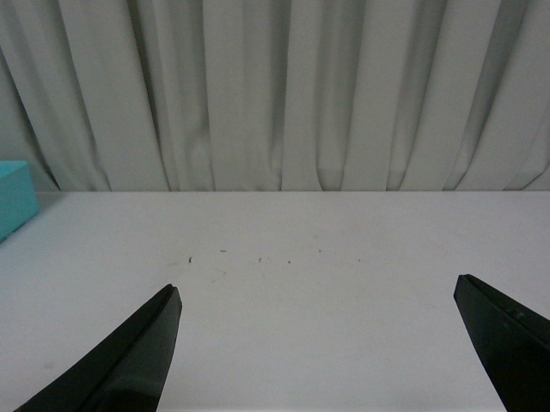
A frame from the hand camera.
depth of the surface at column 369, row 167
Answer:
Approximately 25.3 inches.
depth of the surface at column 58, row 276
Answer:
Approximately 19.4 inches.
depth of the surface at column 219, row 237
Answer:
Approximately 22.5 inches.
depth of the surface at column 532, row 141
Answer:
Approximately 24.0 inches.
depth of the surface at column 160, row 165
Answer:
Approximately 25.6 inches.
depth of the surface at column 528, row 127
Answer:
Approximately 23.3 inches.
